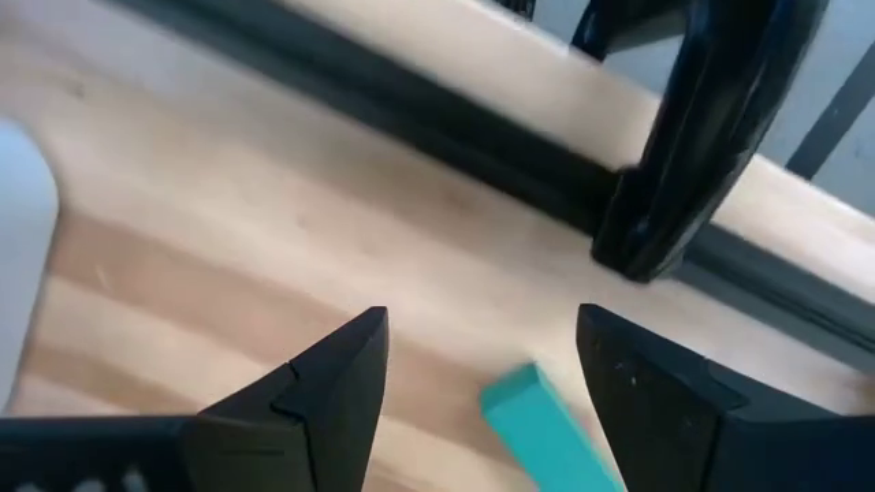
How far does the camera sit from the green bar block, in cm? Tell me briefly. About 15.2 cm.
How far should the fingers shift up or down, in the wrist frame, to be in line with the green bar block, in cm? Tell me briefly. Roughly 5.3 cm down.
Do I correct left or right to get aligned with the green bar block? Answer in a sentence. I'd say right.
